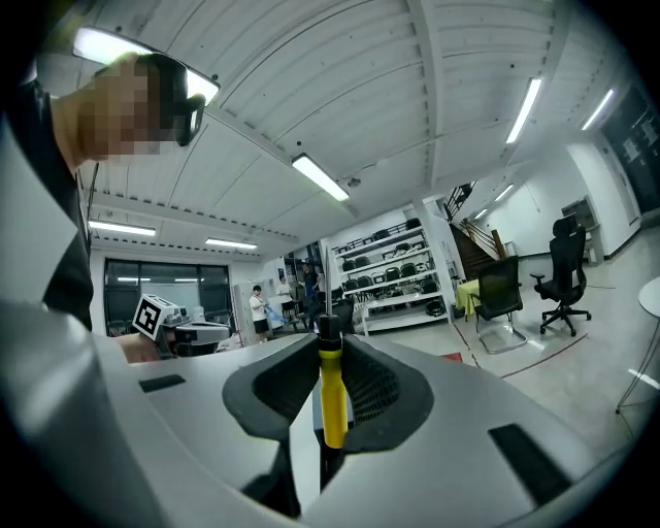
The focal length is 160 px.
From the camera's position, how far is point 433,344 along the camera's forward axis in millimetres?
1863

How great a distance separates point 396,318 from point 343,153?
3.35m

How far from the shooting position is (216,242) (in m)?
2.96

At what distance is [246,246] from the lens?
141.64 inches

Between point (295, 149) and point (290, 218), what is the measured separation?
1.88 meters

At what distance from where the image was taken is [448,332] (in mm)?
2012

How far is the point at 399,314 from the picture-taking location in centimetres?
332.4

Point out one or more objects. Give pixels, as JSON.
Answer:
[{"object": "screwdriver", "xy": [331, 397]}]

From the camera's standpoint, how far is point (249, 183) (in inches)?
82.55

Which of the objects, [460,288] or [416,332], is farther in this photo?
[416,332]

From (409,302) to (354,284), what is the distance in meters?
1.62

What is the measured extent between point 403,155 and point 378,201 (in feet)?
4.69

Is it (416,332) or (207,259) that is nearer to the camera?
(416,332)

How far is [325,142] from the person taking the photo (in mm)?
1743

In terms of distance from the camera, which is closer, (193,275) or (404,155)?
(404,155)

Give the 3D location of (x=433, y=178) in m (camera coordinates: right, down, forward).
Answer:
(2.007, -1.578, 2.536)

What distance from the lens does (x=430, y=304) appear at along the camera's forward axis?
2667 mm

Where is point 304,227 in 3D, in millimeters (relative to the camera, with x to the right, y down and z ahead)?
(-714, -873, 4155)
